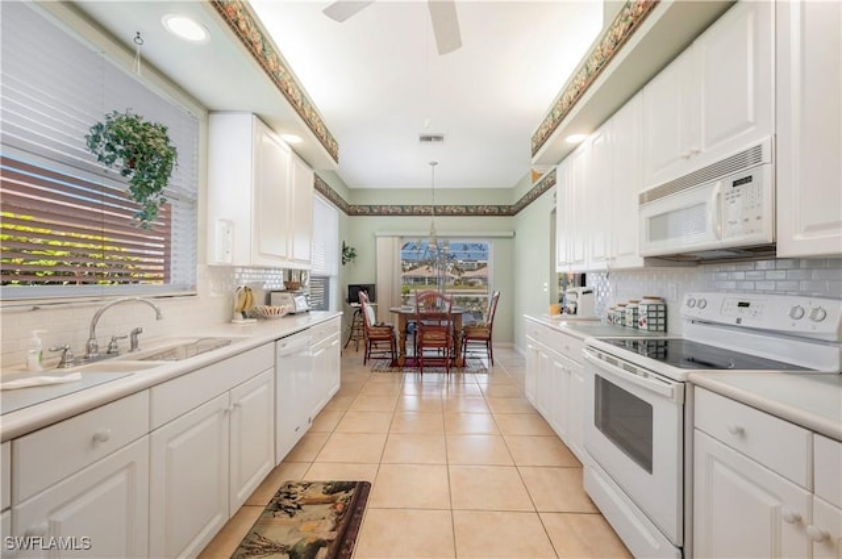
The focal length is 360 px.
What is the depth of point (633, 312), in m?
2.53
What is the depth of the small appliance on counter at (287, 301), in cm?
317.8
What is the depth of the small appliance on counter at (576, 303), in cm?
328.1
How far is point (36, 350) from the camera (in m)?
1.31
